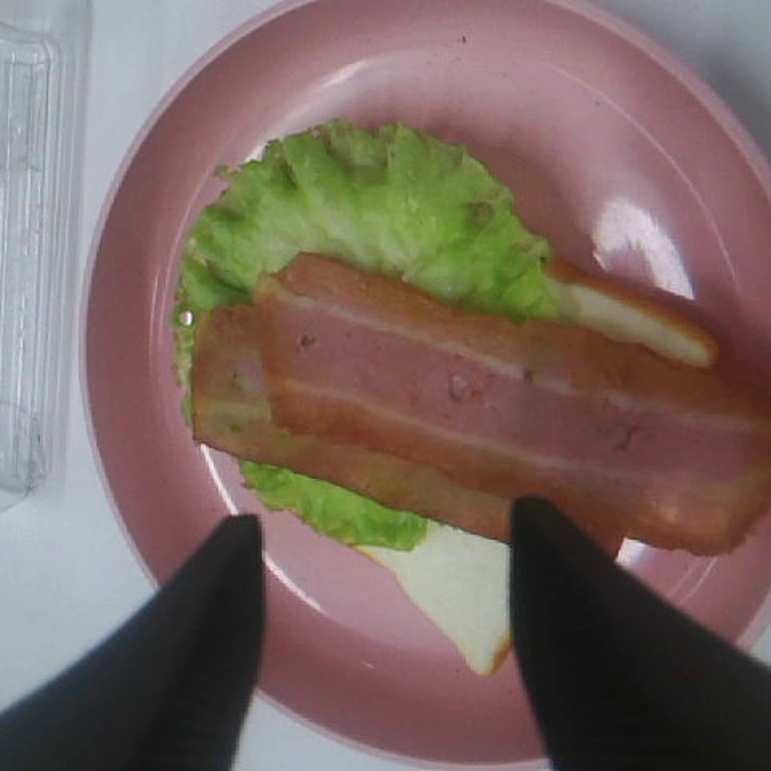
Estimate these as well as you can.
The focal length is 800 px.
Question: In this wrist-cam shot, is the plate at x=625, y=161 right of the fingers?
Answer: Yes

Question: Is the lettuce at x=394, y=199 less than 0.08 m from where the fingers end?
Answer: No

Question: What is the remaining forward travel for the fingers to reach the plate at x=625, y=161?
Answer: 9.9 cm or so.

